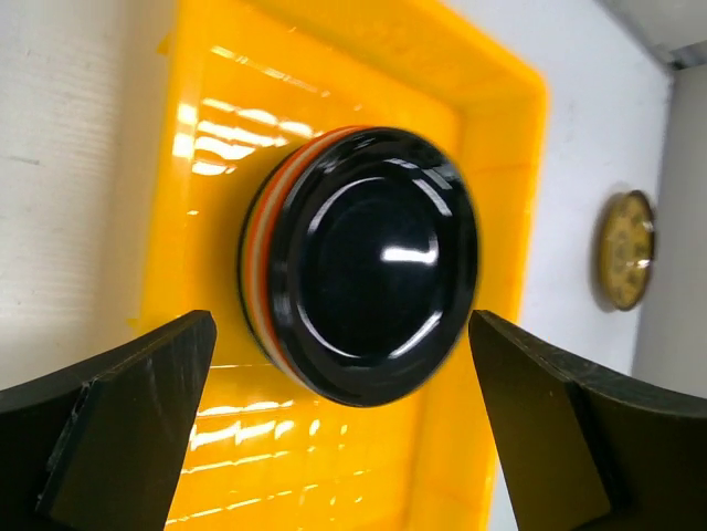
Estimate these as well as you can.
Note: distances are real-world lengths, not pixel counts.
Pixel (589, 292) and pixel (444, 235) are 33.8 centimeters apart.
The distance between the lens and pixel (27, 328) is 18.2 centimeters.
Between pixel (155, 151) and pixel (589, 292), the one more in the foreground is pixel (155, 151).
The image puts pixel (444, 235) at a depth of 25.6 centimeters.
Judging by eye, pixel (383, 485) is 32.4 centimeters from the camera.
